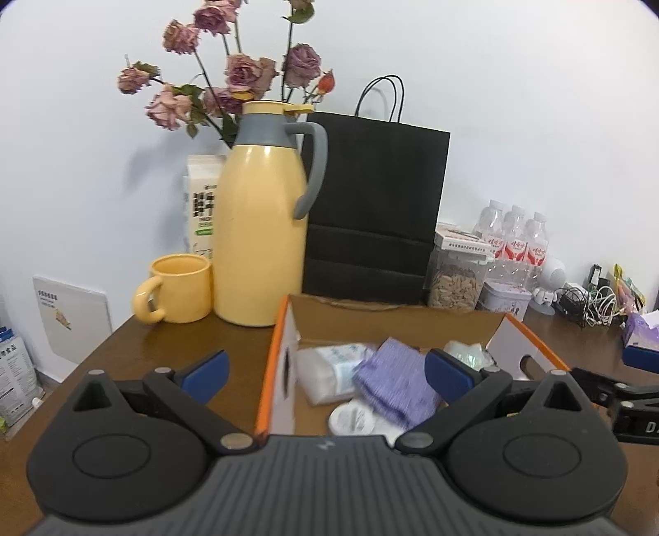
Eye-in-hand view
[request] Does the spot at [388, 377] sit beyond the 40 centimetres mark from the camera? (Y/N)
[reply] N
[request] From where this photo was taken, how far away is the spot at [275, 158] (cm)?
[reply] ~37.2 centimetres
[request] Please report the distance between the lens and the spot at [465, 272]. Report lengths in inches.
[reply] ~20.8 inches
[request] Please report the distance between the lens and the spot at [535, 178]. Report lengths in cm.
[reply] ~57.4 centimetres
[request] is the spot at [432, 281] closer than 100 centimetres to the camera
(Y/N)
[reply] Y
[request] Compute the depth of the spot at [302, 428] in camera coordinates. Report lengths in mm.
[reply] ~266 millimetres
